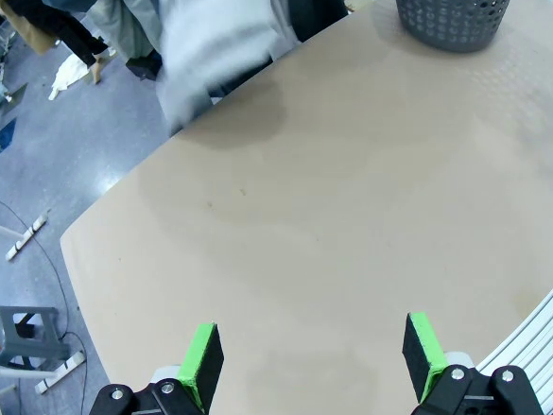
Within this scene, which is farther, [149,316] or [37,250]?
[37,250]

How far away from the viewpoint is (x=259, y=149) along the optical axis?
536mm

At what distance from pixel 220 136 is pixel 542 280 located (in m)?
0.55

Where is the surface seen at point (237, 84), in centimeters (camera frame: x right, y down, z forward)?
(-7.1, -22.7, 60.2)

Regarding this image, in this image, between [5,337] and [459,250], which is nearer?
[459,250]

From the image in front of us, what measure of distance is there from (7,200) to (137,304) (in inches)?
93.66

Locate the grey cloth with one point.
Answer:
(216,41)

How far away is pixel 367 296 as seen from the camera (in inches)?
16.59

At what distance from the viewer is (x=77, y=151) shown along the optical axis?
6.322 feet

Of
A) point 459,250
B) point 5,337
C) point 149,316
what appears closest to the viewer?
point 459,250

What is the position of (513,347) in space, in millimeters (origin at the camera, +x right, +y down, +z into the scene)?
(399, 232, 440)

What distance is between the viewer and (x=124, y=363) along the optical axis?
0.48 meters

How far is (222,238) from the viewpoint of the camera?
50.3 cm

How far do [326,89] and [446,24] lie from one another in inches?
9.13

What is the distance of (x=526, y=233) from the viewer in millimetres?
385

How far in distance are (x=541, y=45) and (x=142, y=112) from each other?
6.326ft

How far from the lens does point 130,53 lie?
1855 millimetres

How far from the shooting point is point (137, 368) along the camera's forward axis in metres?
0.47
